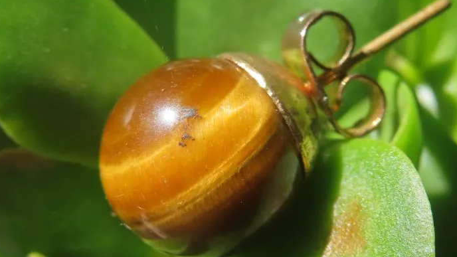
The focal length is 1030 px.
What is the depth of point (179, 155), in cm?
4.5
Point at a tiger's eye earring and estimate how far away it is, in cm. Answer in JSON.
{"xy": [230, 137], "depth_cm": 4.5}
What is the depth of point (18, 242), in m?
0.06
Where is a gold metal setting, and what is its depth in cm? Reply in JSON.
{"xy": [285, 101], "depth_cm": 4.7}
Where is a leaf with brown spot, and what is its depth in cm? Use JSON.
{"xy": [347, 237], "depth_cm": 4.6}
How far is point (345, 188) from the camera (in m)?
0.05
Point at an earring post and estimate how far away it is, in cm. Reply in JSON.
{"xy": [386, 39], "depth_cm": 4.9}
